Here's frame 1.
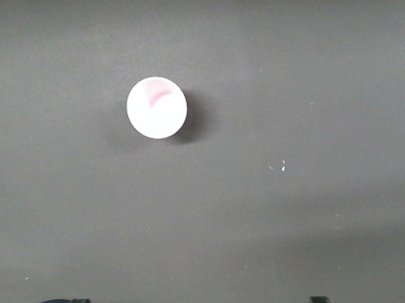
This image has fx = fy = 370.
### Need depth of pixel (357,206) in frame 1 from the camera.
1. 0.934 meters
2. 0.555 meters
2.

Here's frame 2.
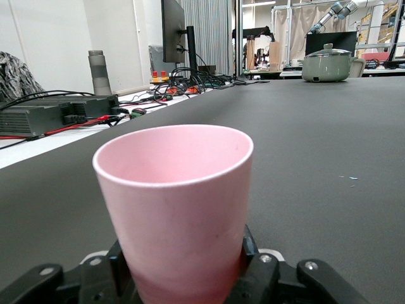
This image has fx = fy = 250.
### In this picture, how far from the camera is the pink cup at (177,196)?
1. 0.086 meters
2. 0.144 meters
1.

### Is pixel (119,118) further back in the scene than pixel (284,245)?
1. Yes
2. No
1.

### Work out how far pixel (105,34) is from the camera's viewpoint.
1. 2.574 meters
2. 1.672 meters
1.

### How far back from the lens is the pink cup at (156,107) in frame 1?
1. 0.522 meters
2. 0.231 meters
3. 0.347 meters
1.

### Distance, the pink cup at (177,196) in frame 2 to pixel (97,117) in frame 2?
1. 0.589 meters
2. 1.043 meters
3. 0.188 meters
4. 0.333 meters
1.

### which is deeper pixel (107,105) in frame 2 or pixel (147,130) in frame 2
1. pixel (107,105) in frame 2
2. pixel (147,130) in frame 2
1.

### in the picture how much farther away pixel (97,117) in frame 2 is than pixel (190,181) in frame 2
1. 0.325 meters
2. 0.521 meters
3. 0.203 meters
2.

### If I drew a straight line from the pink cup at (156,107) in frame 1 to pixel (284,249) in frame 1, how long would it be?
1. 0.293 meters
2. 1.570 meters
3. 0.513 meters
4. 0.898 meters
1.

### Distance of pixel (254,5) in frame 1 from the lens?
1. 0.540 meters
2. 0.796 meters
1.

